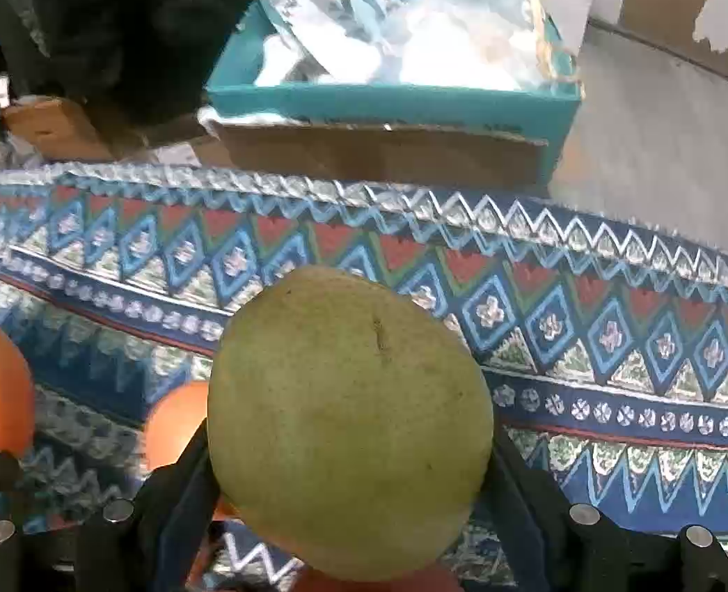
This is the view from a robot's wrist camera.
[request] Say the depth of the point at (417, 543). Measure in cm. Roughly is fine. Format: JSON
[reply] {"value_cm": 8}
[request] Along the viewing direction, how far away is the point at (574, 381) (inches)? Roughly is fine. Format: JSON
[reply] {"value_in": 8}
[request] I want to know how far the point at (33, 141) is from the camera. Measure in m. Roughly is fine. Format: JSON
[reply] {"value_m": 0.77}
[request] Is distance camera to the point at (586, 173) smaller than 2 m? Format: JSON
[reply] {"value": true}
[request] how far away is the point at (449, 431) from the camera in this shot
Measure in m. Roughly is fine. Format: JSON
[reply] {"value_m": 0.08}
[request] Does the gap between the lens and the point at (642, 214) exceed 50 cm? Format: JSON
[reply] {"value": true}
